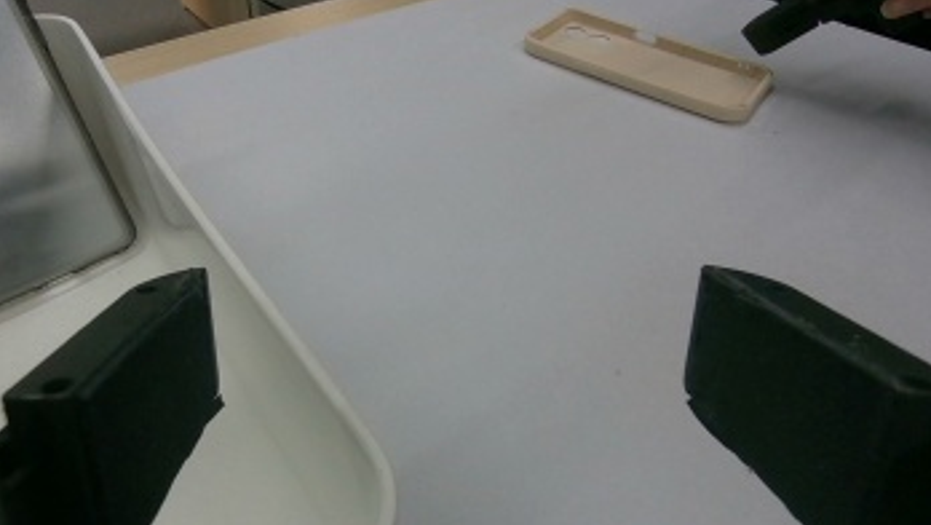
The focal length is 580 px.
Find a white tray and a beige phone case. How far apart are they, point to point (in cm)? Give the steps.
White tray: pixel (279, 507), depth ≈ 19.4 cm
Beige phone case: pixel (712, 84), depth ≈ 41.3 cm
Difference in the image plane ≈ 33.5 cm
Depth difference = 41.3 - 19.4 = 21.9 cm
Distance = √(difference in the image plane² + depth difference²) = √(33.5² + 21.9²) = 40.0 cm
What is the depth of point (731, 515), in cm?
19.5
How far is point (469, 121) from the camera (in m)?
0.373
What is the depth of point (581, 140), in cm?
36.1
